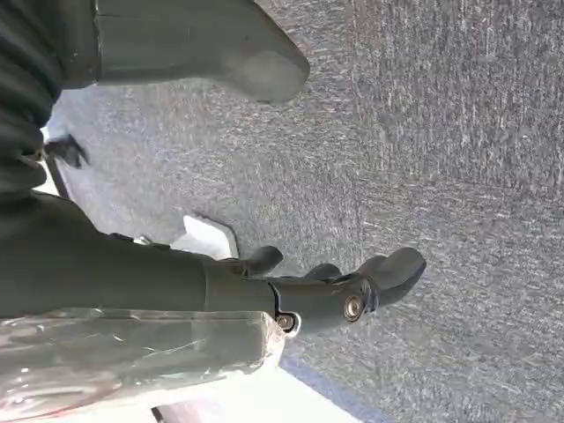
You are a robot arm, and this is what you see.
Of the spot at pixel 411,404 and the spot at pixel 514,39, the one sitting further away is the spot at pixel 411,404.
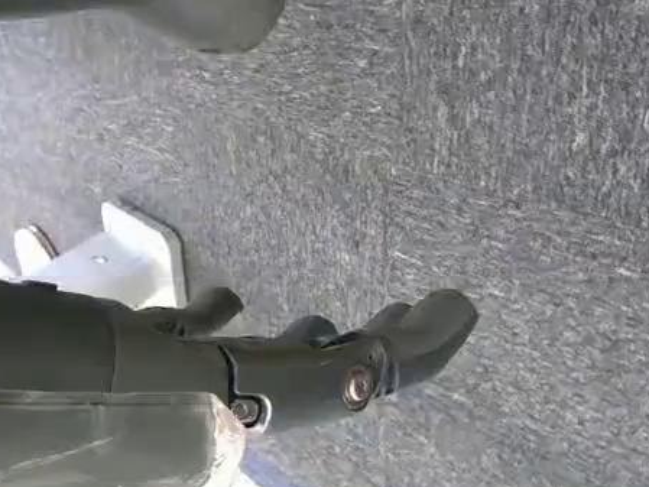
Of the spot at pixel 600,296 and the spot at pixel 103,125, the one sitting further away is the spot at pixel 103,125.
